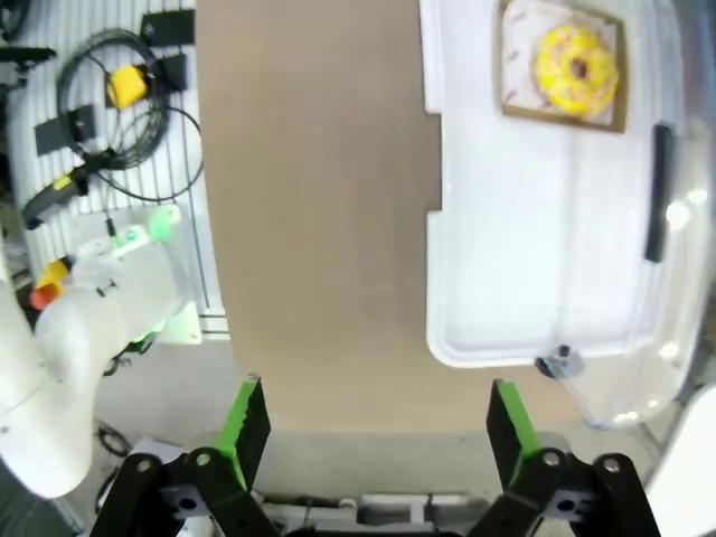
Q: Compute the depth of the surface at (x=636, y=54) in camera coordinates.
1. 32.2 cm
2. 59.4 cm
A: 1
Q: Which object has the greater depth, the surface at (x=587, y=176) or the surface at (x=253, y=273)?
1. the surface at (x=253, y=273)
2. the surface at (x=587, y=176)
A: 1
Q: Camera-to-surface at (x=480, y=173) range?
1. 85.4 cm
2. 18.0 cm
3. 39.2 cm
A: 3
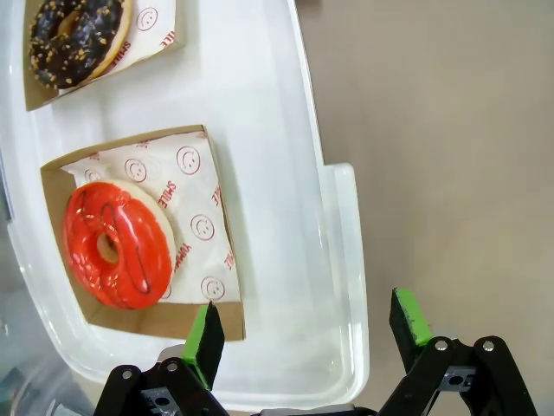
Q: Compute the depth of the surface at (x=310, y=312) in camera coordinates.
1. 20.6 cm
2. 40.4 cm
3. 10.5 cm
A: 1
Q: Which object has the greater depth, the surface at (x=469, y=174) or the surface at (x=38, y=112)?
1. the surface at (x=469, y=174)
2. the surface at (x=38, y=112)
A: 2
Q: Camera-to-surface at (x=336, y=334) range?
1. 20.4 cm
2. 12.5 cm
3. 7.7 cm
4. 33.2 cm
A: 1
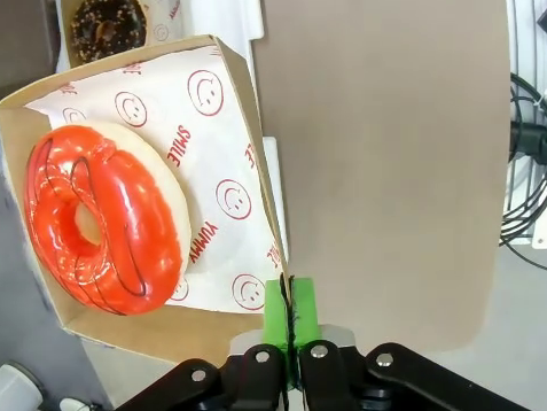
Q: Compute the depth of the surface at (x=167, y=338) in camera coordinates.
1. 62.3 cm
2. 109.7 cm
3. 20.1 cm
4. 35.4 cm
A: 3
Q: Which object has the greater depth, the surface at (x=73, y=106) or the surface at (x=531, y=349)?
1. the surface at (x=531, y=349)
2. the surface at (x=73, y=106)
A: 1
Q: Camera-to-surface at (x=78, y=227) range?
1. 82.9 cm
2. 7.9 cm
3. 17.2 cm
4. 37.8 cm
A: 3
